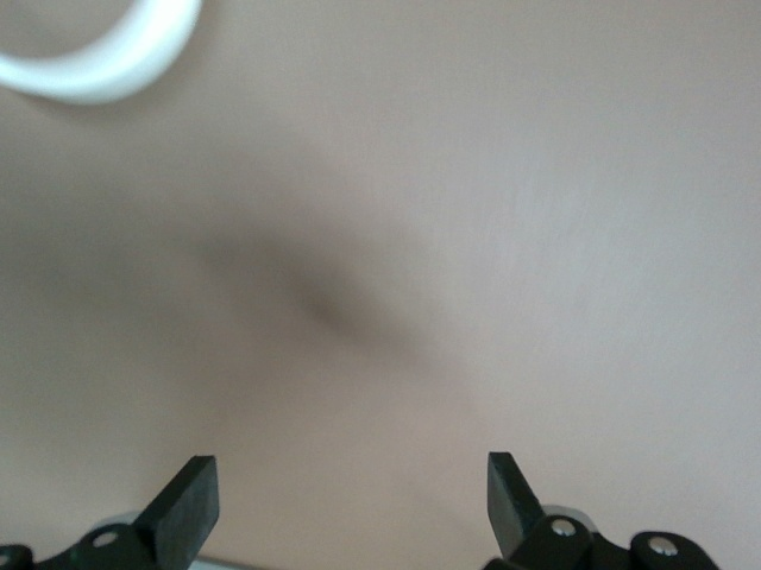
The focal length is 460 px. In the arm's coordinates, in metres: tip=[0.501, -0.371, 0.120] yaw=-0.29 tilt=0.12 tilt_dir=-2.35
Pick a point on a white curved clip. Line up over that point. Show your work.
White curved clip: pixel (125, 59)
Where the gripper would land: (379, 350)
Error right in the image ≈ -0.132 m
Error up in the image ≈ 0.168 m
Image right, in the arm's axes = (cos(yaw), sin(yaw)) = (cos(-0.29), sin(-0.29)) = (0.958, -0.286)
Image up, in the arm's axes = (-sin(yaw), cos(yaw)) = (0.286, 0.958)
Move = error right × image right + error up × image up = -0.132 × (0.958, -0.286) + 0.168 × (0.286, 0.958) = (-0.078, 0.199) m
Goal = tip + move = (0.501, -0.371) + (-0.078, 0.199) = (0.423, -0.172) m
Length of the move = √((-0.078)² + 0.199²) = 0.214 m
Already lined up (within 0.02 m)? 0.214 ≥ 0.02, so no
